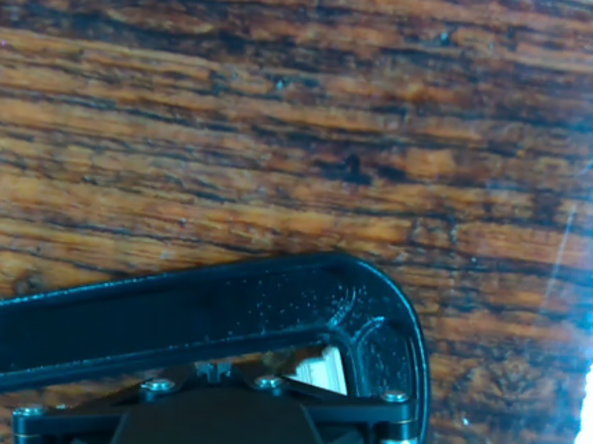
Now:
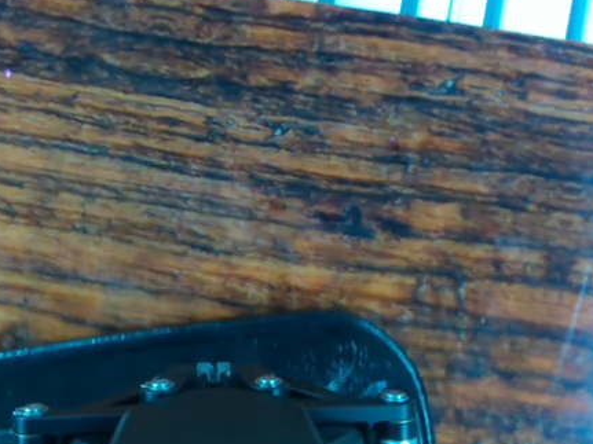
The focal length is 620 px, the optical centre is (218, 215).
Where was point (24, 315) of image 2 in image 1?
[37, 263]
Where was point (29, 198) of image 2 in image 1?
[39, 152]
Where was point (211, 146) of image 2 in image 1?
[215, 99]
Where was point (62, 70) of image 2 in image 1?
[68, 27]
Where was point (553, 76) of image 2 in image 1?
[542, 28]
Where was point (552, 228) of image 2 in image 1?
[539, 172]
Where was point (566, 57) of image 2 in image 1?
[554, 10]
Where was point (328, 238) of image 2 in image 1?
[327, 185]
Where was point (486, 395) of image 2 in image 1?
[477, 327]
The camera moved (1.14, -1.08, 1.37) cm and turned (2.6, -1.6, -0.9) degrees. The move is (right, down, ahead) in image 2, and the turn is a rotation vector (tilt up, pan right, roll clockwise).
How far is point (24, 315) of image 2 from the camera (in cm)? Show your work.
Match in image 1: (37, 263)
Lens distortion: small
With the camera's turn undone = (37, 263) rotated by (-2.6, 1.6, 0.9) degrees = (54, 288)
Parallax in x = 54 − 24 = 30 px
Pixels from centre = 54 − 218 = -164 px
Depth = (focal length × move right − pixels from centre × move ahead) ÷ parallax = (620 × 1.14 − (-164) × 1.37) ÷ 30 = (706.8 − (-224.68)) ÷ 30 = 931.48 ÷ 30 = 31.0 cm
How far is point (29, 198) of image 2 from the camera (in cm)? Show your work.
Match in image 1: (39, 152)
Lens distortion: small
With the camera's turn undone = (39, 152) rotated by (-2.6, 1.6, 0.9) degrees = (59, 178)
Parallax in x = 59 − 29 = 30 px
Pixels from centre = 59 − 218 = -159 px
Depth = (focal length × move right − pixels from centre × move ahead) ÷ parallax = (620 × 1.14 − (-159) × 1.37) ÷ 30 = (706.8 − (-217.83)) ÷ 30 = 924.63 ÷ 30 = 30.8 cm
